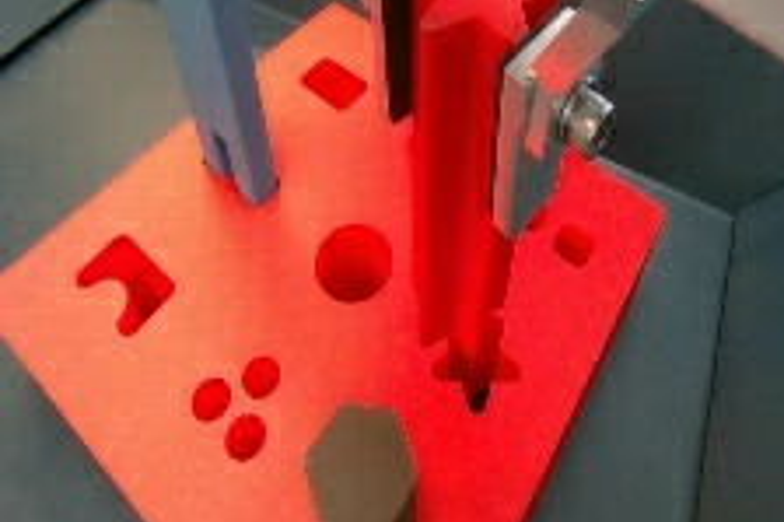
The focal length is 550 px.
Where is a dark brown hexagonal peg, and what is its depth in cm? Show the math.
Position in the image: (365, 506)
Edge pixels: (316, 506), (414, 506)
Apparent span = 414 − 316 = 98 px
Physical span ≈ 2.7 cm
Distance = focal length × physical span ÷ apparent span = 550 × 2.7 ÷ 98 = 15.2 cm
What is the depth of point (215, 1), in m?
0.204
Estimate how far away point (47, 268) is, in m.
0.245
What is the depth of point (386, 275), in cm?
27.0
